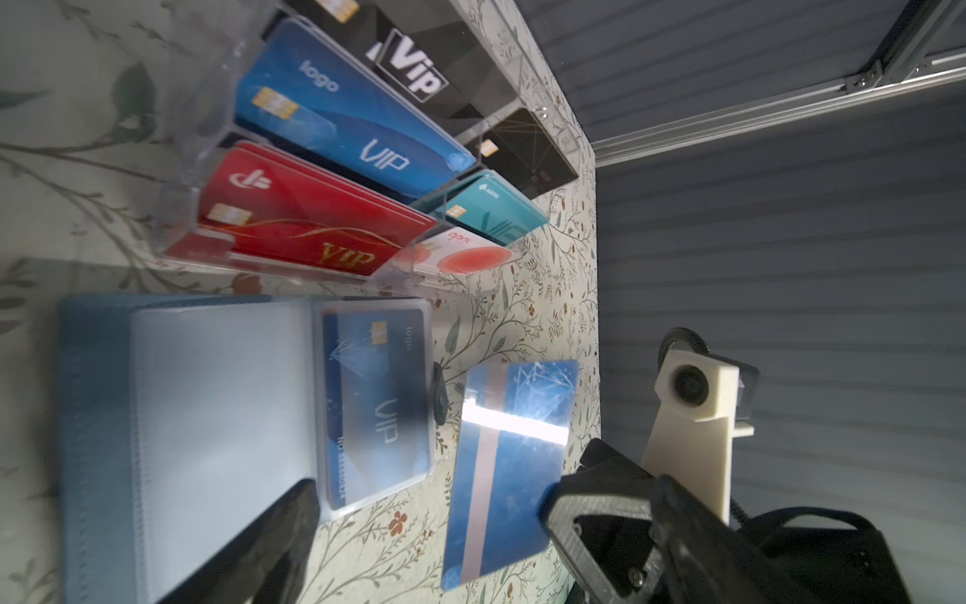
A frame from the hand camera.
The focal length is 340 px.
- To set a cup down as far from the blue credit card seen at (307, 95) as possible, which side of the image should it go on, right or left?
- Right.
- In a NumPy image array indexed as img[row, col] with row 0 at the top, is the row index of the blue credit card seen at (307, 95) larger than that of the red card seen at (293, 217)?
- No.
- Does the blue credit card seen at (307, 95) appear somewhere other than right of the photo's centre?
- Yes.
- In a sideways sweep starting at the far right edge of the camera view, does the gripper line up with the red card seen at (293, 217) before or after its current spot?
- After.
